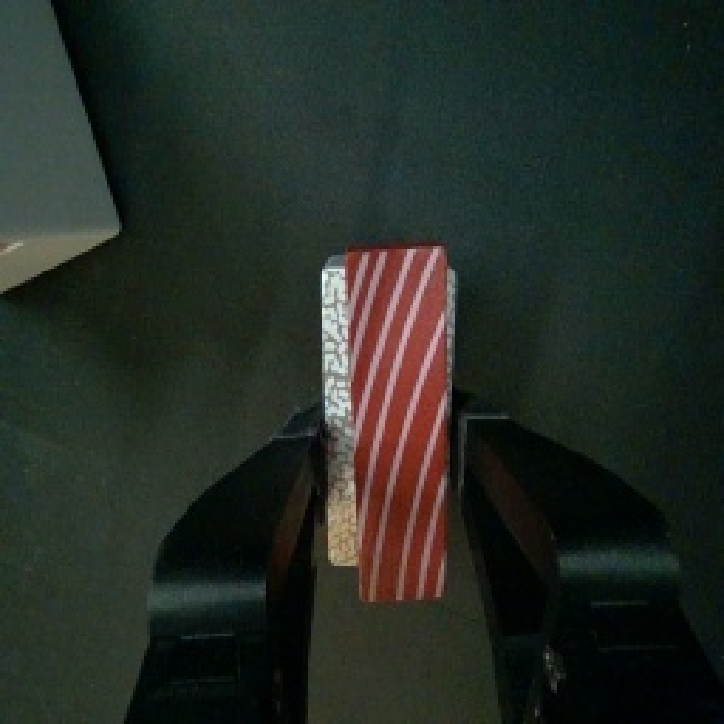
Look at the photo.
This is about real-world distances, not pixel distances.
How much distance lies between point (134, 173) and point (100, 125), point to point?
2.0 cm
